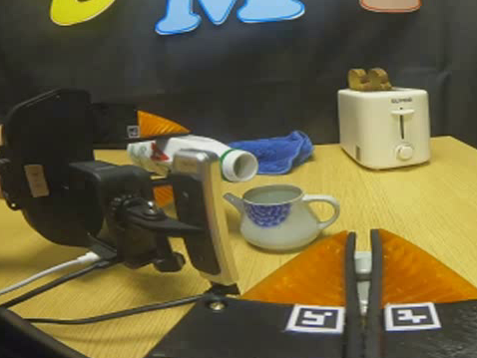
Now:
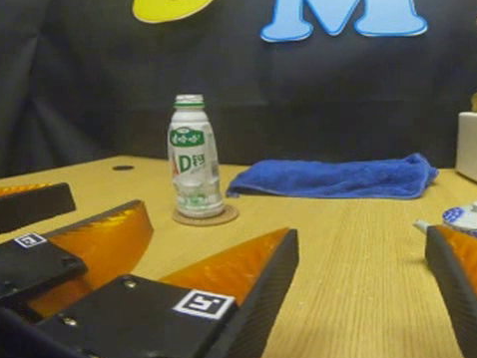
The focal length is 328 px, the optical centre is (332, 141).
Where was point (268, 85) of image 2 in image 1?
[164, 75]
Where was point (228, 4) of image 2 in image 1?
[129, 2]
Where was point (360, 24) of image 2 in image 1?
[242, 12]
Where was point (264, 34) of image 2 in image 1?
[158, 28]
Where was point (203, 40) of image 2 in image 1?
[108, 37]
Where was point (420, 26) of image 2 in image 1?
[298, 10]
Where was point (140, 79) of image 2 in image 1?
[60, 77]
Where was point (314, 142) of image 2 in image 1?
[208, 124]
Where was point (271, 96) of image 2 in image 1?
[167, 85]
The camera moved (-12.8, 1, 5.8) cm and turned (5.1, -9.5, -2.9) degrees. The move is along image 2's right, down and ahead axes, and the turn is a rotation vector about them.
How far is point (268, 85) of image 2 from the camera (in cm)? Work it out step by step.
Match in image 1: (164, 75)
Lens distortion: too large to triangulate
Estimated depth ≈ 69.2 cm
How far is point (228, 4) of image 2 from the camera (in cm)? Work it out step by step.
Match in image 1: (129, 2)
Lens distortion: too large to triangulate
Estimated depth ≈ 67.1 cm
